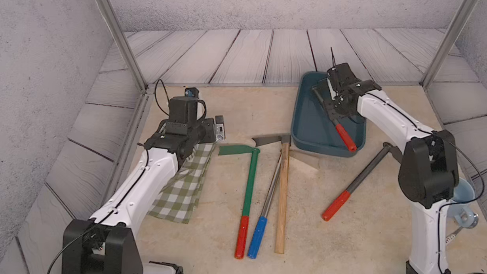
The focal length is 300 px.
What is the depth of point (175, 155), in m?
0.586
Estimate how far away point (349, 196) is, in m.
0.911
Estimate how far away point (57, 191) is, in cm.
76.7
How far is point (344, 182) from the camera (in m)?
0.951
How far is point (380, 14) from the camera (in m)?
1.038
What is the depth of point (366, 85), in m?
0.724
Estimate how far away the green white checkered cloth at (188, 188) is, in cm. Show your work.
Physical span ≈ 23.6 cm
Endpoints: (164, 220), (212, 156)
Span in the image = sqrt((212 - 164)^2 + (220 - 156)^2) = 80 px
Depth = focal length * physical span / span in the image = 300 * 23.6 / 80 = 88.5 cm
